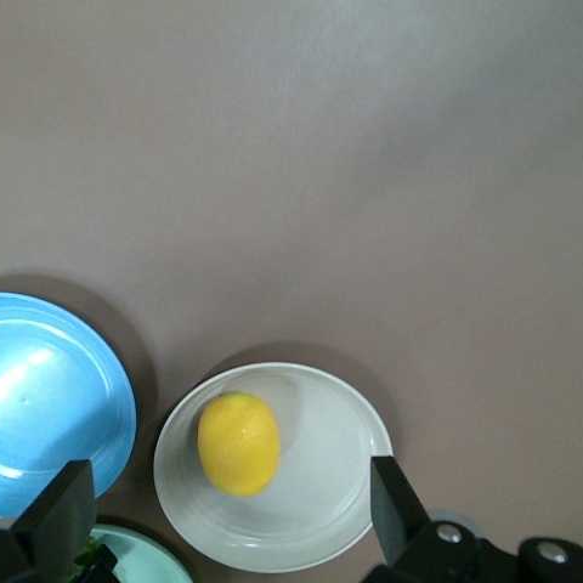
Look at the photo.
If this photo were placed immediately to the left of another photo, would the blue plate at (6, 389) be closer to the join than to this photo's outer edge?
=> No
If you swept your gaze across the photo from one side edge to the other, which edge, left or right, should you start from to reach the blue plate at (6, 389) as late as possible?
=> Right
